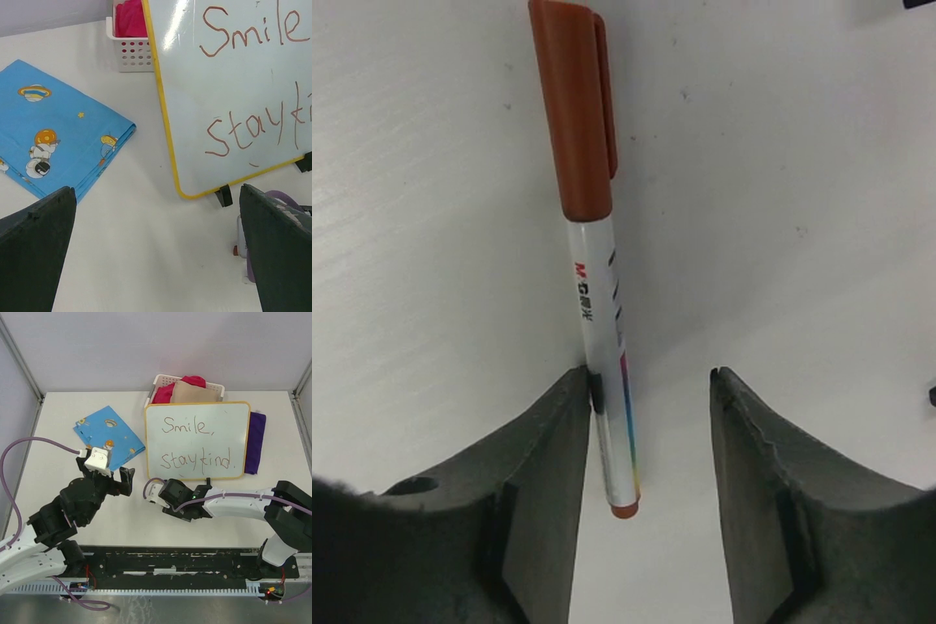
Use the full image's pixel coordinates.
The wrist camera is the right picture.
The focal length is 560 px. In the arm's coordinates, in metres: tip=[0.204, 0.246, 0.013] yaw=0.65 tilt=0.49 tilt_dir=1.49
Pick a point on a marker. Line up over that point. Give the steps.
Marker: pixel (592, 195)
Spot straight below the gripper: (639, 360)
Gap right in the picture ≈ -0.013 m
Gap up in the picture ≈ 0.052 m
Picture right, in the arm's axes = (cos(yaw), sin(yaw)) = (cos(0.65), sin(0.65)) = (0.796, 0.605)
Picture up, in the arm's axes = (-sin(yaw), cos(yaw)) = (-0.605, 0.796)
Move = gap right × picture right + gap up × picture up = -0.013 × (0.796, 0.605) + 0.052 × (-0.605, 0.796) = (-0.042, 0.034) m
New position = tip + move = (0.204, 0.246) + (-0.042, 0.034) = (0.162, 0.280) m
Distance to move = √((-0.042)² + 0.034²) = 0.054 m
Lined up before the move (within 0.02 m)? 0.054 ≥ 0.02, so no
